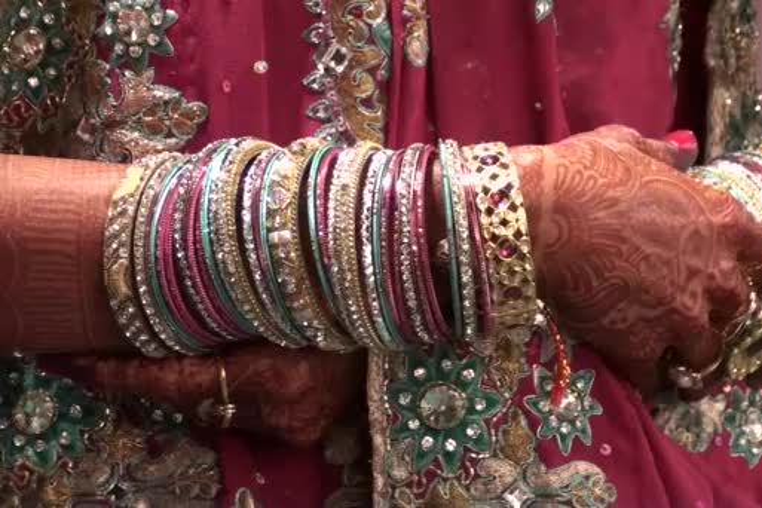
Compute the depth of the point at [95, 177] in camera coordinates. I need it in centimetres.

55.9 centimetres

Along the viewing direction, how far away is the green bangle near [208, 238] (centimetres)?

53.7 centimetres

What's the as-the-crow-flies distance from the stack of bangles near [318, 248] to the gold ring near [223, 406] (centimetres)?

7.7 centimetres

Roughly how far is the gold bangle near [293, 250] from the green bangle near [208, 238] in the actual scene (centimetres)?

2.8 centimetres

At what distance from the camera does the gold bangle near [293, 250] appear (centimetres)?

53.5 centimetres

How far into the scene is the gold ring near [223, 406], counting from the camera (centimetres)?

57.7 centimetres

